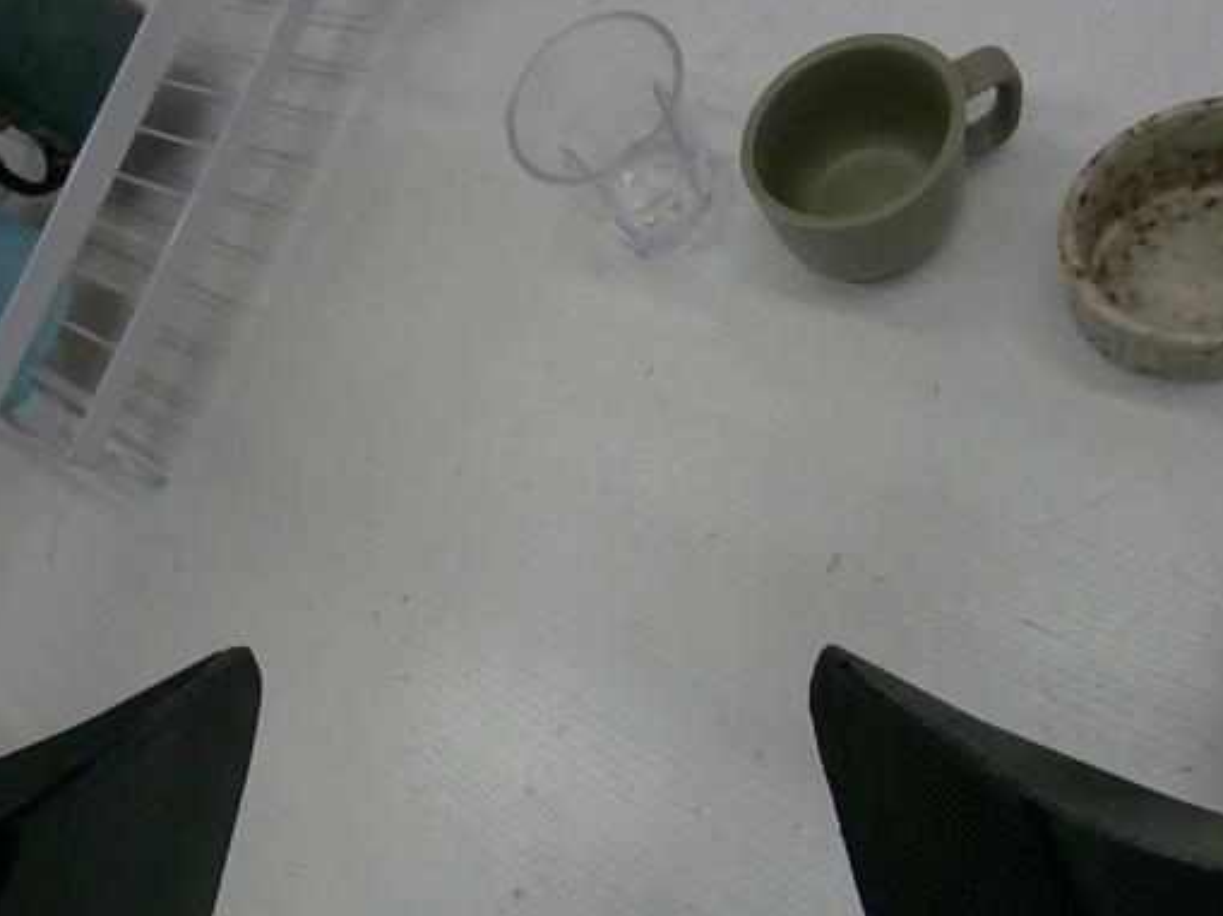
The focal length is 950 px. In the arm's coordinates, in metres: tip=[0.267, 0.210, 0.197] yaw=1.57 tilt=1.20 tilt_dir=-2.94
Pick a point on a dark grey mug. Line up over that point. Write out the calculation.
Dark grey mug: at (20, 32)
Going straight down, the gripper lands at: (797, 722)
Error right in the picture ≈ -0.297 m
Error up in the picture ≈ 0.307 m
Picture right, in the arm's axes = (cos(yaw), sin(yaw)) = (cos(1.57), sin(1.57)) = (0.001, 1.000)
Picture up, in the arm's axes = (-sin(yaw), cos(yaw)) = (-1.000, 0.001)
Move = error right × picture right + error up × picture up = -0.297 × (0.001, 1.000) + 0.307 × (-1.000, 0.001) = (-0.307, -0.297) m
Target = tip + move = (0.267, 0.210) + (-0.307, -0.297) = (-0.040, -0.087) m
Distance to move = √((-0.307)² + (-0.297)²) = 0.427 m
Already lined up (within 0.02 m)? 0.427 ≥ 0.02, so no
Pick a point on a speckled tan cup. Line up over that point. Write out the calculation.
Speckled tan cup: at (1173, 224)
Going straight down, the gripper lands at: (797, 722)
Error right in the picture ≈ 0.125 m
Error up in the picture ≈ 0.140 m
Picture right, in the arm's axes = (cos(yaw), sin(yaw)) = (cos(1.57), sin(1.57)) = (0.001, 1.000)
Picture up, in the arm's axes = (-sin(yaw), cos(yaw)) = (-1.000, 0.001)
Move = error right × picture right + error up × picture up = 0.125 × (0.001, 1.000) + 0.140 × (-1.000, 0.001) = (-0.140, 0.125) m
Target = tip + move = (0.267, 0.210) + (-0.140, 0.125) = (0.127, 0.335) m
Distance to move = √((-0.140)² + 0.125²) = 0.188 m
Already lined up (within 0.02 m)? 0.188 ≥ 0.02, so no
